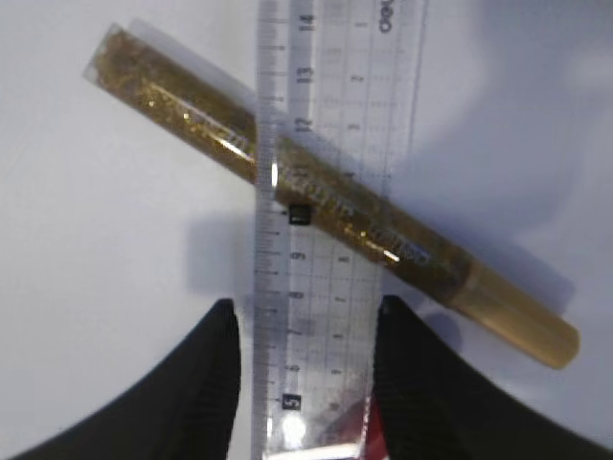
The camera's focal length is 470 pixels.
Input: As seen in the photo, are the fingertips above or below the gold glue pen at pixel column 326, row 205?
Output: below
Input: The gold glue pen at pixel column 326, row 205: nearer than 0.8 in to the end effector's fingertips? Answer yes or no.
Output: no
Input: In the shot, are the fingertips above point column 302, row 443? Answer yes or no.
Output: yes
